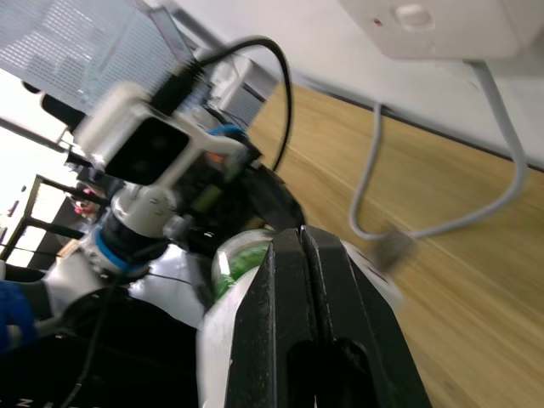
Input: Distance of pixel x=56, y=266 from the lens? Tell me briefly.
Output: I'd say 0.317 m.
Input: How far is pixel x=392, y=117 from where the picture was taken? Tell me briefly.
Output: The depth is 0.443 m.
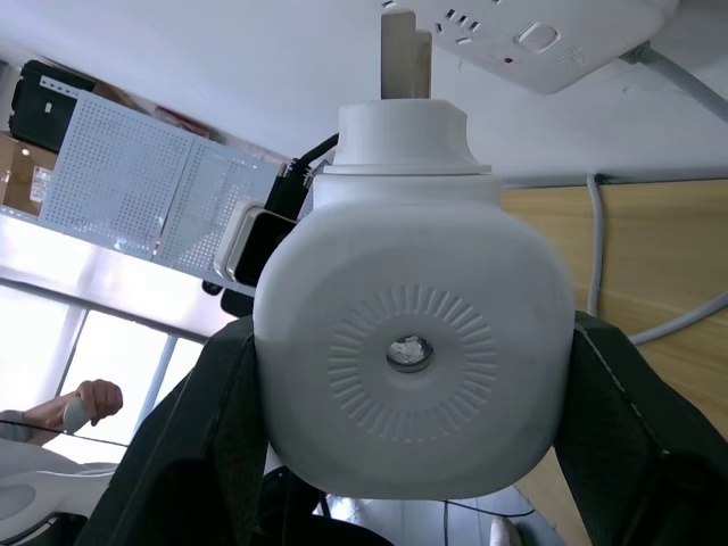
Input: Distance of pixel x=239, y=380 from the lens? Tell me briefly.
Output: I'd say 0.072 m.
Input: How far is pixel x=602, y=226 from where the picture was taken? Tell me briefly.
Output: The depth is 0.399 m.
